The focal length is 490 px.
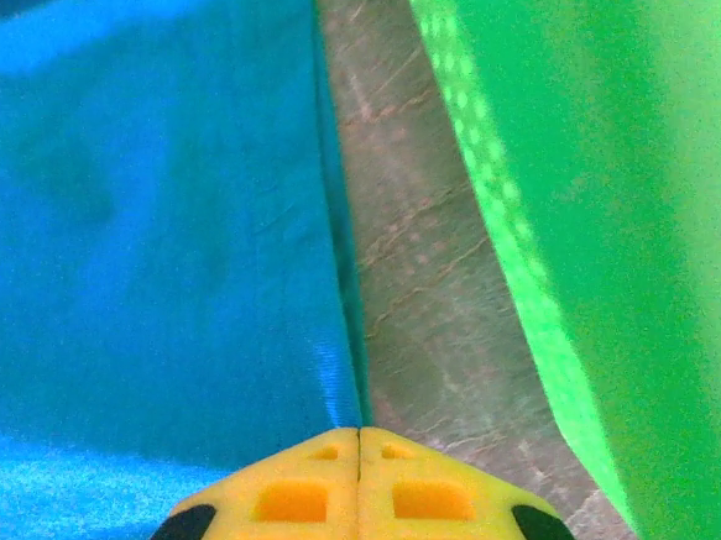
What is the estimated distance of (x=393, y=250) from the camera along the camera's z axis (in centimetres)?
12.5

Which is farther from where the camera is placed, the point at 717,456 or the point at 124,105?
the point at 717,456

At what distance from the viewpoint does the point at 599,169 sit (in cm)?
13.1

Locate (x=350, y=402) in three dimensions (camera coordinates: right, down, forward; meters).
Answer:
(-0.002, 0.033, 0.122)

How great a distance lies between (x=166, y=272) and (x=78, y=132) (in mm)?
37

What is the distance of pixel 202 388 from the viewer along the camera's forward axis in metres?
0.118

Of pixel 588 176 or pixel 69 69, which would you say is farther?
pixel 588 176

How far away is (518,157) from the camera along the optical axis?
12.6cm

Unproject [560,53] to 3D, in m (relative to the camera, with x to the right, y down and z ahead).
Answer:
(0.053, -0.057, 0.127)

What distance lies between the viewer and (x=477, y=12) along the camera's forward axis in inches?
4.76

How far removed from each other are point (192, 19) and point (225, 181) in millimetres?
38

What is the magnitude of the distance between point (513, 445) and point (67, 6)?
6.14 inches

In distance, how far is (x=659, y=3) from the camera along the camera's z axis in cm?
13.0

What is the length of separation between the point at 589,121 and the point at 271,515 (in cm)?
12.2

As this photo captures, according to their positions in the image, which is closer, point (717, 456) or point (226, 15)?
point (226, 15)

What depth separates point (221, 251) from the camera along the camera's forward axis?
11.7 centimetres

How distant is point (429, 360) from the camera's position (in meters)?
0.129

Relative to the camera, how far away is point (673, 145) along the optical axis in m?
0.133

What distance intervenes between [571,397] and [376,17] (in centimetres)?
11.3

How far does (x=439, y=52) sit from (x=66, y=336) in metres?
0.115

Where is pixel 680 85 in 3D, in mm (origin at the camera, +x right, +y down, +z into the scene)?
(89, -51, 133)
